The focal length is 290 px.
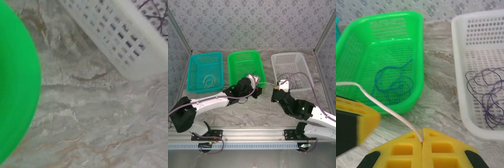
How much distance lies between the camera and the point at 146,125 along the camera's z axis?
29.4cm

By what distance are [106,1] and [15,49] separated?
0.314ft

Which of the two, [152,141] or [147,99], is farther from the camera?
[147,99]

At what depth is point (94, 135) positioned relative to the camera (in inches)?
10.59

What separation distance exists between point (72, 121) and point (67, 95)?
26 mm

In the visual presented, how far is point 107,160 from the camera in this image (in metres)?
0.26

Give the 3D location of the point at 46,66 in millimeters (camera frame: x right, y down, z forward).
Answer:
(-36, -17, 283)

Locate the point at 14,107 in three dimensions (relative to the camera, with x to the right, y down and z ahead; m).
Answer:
(-0.036, 0.012, 0.155)

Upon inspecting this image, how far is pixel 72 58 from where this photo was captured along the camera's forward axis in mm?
298

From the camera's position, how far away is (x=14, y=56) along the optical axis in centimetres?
16.8

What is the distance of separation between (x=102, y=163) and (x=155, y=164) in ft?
0.19

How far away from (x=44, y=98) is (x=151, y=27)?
0.12m

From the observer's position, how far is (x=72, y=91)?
28.1cm

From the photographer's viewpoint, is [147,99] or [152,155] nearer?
[152,155]

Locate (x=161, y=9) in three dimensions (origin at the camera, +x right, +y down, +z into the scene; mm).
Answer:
(105, -102, 376)

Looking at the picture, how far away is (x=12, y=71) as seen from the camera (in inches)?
6.57

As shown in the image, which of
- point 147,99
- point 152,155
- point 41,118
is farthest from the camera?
point 147,99

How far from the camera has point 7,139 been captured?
0.481ft

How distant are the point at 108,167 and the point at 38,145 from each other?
0.07 m

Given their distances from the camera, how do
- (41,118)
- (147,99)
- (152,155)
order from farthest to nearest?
(147,99) → (152,155) → (41,118)

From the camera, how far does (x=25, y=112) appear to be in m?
0.15

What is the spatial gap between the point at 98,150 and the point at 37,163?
56 millimetres
